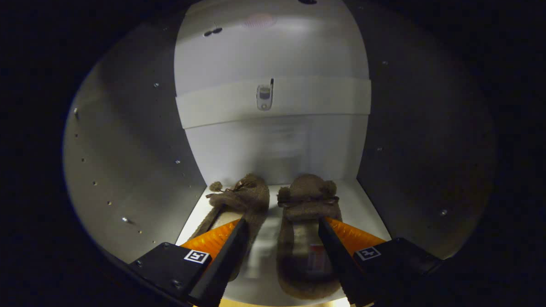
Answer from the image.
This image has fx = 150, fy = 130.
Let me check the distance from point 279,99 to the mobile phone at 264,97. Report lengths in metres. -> 0.023 m
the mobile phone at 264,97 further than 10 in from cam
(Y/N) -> N
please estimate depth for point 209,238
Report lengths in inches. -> 3.7 in
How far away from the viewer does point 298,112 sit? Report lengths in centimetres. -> 22.1 cm
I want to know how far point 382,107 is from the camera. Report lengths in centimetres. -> 17.2 cm
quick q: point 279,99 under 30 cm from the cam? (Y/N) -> Y
